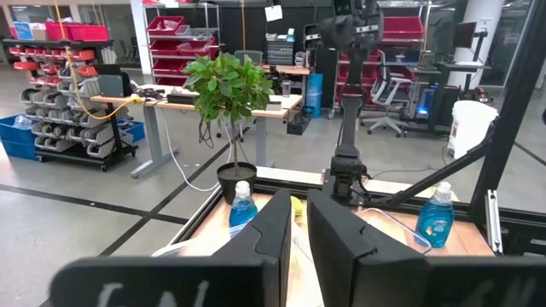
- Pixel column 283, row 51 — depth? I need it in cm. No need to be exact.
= 471
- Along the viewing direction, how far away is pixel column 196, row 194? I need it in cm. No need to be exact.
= 246
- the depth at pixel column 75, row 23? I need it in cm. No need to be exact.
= 241
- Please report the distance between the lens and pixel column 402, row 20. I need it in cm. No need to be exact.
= 386
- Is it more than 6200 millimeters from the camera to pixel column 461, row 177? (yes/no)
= No.
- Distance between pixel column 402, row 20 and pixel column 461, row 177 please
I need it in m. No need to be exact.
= 2.43
